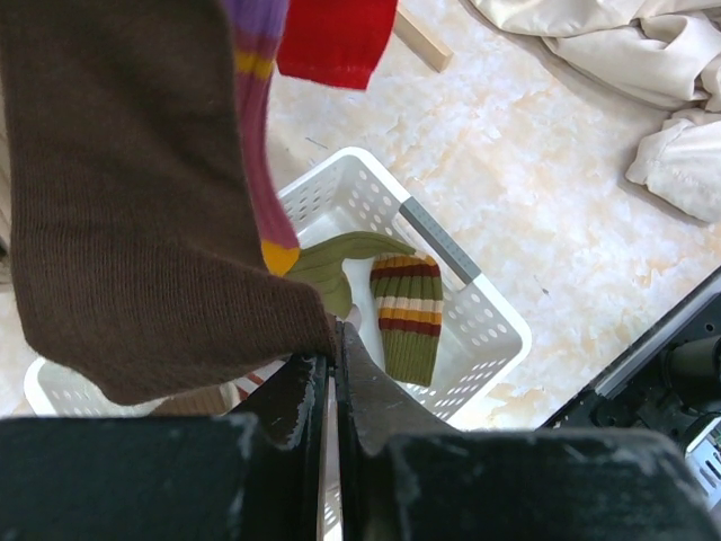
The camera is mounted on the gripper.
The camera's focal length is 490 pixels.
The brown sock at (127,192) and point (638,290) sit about 49 cm from each other.
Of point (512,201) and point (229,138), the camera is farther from point (512,201).
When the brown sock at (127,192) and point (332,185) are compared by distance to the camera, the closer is the brown sock at (127,192).
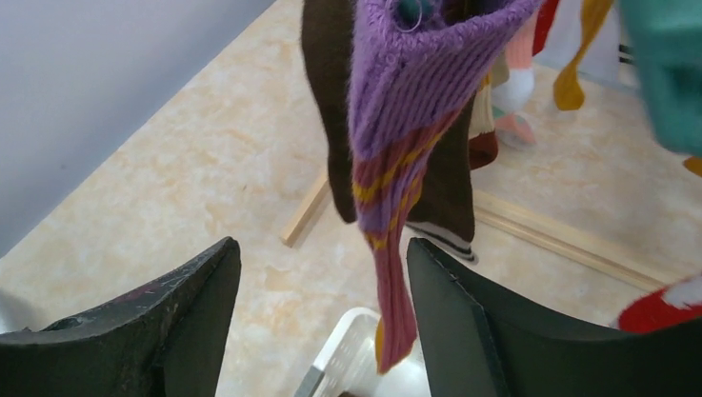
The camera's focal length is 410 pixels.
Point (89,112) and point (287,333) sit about 43 cm from each other.
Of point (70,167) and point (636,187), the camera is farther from point (70,167).
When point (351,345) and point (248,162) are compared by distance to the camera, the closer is point (351,345).
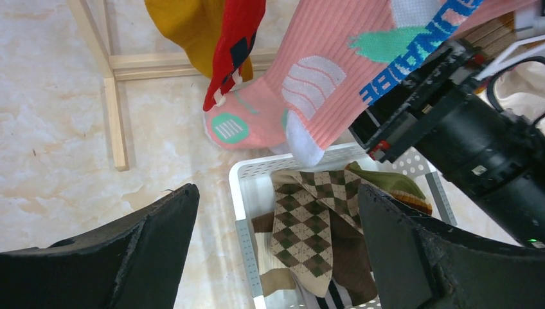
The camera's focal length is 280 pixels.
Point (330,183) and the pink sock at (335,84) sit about 23 cm from each other.
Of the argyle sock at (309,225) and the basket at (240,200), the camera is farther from the argyle sock.
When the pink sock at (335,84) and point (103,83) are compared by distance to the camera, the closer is the pink sock at (335,84).
